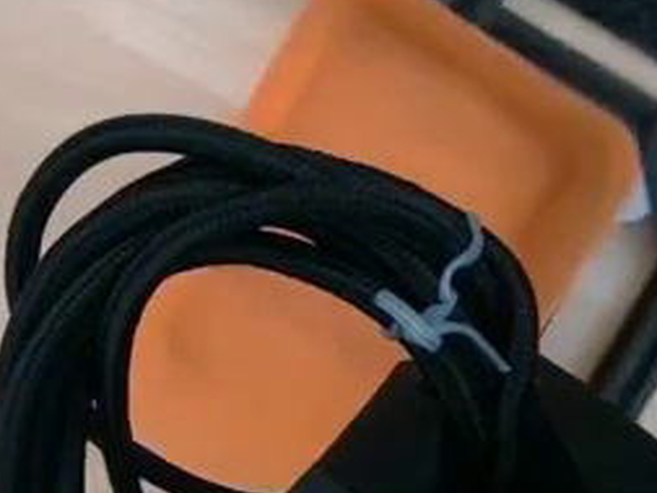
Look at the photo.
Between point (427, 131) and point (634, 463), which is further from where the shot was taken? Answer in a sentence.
Between point (634, 463) and point (427, 131), the more distant from the lens is point (427, 131).

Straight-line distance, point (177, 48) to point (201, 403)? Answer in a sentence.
Point (177, 48) and point (201, 403) are 14.7 cm apart.

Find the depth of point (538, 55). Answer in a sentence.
From the viewpoint of this photo, point (538, 55) is 31.5 cm away.

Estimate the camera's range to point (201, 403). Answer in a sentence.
The camera sees point (201, 403) at a depth of 35.8 cm.

